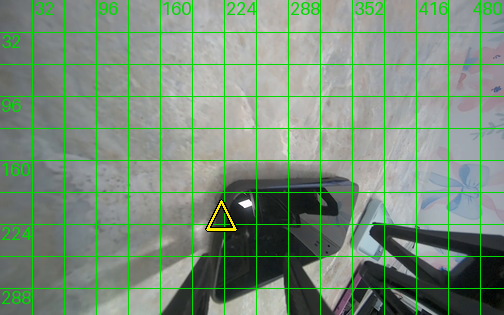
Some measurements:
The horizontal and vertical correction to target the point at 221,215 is 0.013 m to the left and 0.020 m up.
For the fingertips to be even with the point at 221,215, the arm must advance 0.012 m.
